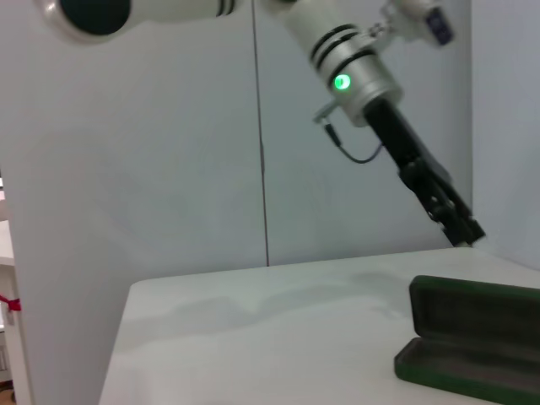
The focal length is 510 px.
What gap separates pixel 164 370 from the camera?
54.5 centimetres

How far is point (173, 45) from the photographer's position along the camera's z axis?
2.646ft

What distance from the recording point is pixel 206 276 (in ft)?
2.81

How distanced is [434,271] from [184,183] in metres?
0.44

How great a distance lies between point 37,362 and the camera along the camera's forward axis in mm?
854

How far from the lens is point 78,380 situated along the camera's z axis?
87.4 centimetres

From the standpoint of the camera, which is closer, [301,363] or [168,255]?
[301,363]

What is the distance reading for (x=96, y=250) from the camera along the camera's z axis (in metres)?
0.84

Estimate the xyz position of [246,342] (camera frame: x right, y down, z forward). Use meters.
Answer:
(-0.034, 0.164, 0.602)

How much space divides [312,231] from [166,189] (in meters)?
0.27

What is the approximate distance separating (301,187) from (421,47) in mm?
322

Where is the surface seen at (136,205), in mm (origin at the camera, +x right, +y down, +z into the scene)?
(-229, 3, 841)

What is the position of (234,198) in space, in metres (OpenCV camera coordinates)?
(-0.070, -0.009, 0.876)

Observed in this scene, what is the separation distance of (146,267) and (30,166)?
9.40 inches

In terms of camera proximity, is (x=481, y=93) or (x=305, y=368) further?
(x=481, y=93)

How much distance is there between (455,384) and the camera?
485 millimetres

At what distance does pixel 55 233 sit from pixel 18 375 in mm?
521

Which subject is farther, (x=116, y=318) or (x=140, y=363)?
(x=116, y=318)

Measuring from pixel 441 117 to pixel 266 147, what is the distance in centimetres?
33.1

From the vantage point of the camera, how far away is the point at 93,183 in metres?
0.82

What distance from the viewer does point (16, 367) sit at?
3.770ft
